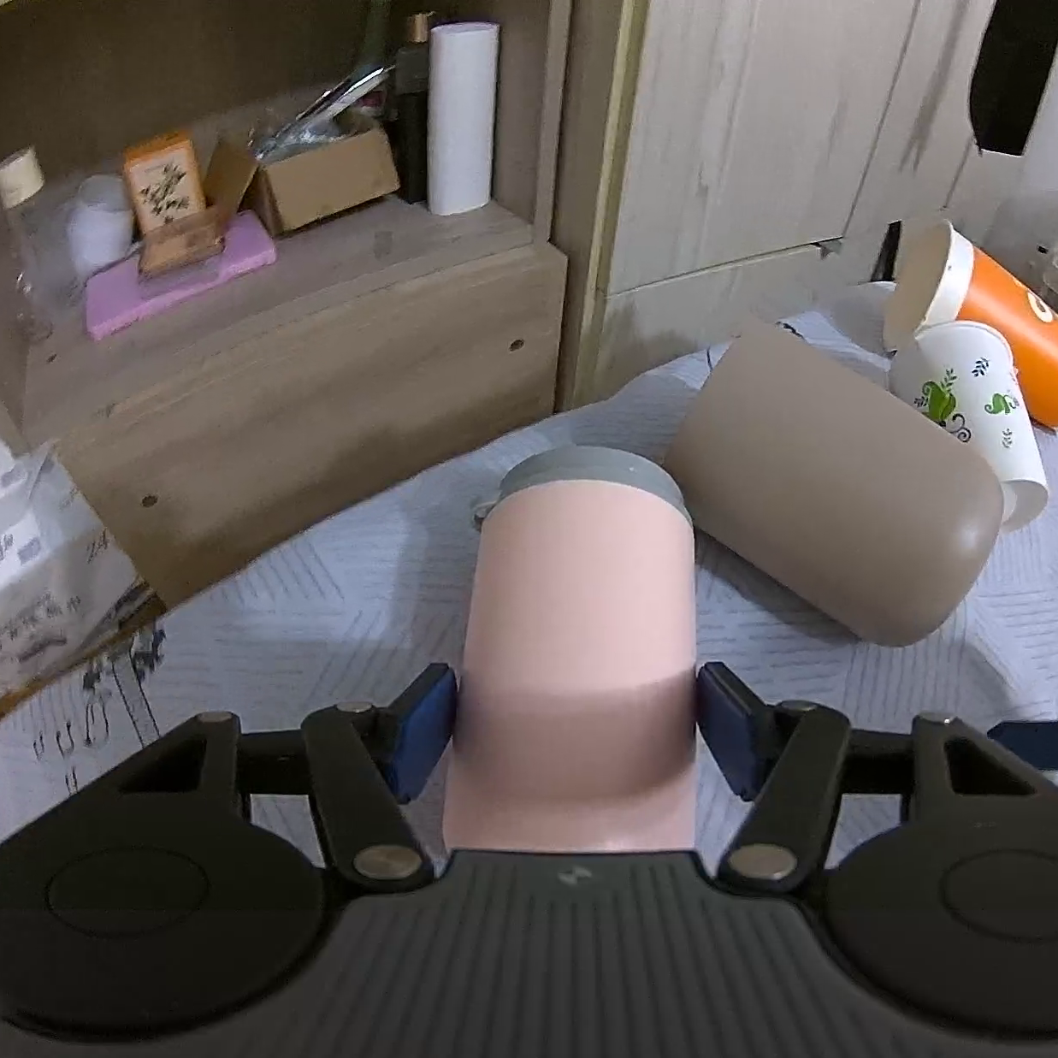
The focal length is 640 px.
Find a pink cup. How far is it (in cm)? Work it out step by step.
Location: (581, 617)
Opposite edges: (463, 650), (695, 650)
Apparent span = 695 − 463 = 232 px
True span ≈ 5.3 cm
Distance = focal length × true span / apparent span = 640 × 5.3 / 232 = 14.6 cm
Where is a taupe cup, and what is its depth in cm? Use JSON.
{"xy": [829, 497], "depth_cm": 17.3}
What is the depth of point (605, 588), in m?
0.139
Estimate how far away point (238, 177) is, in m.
0.445
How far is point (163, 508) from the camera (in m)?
0.437
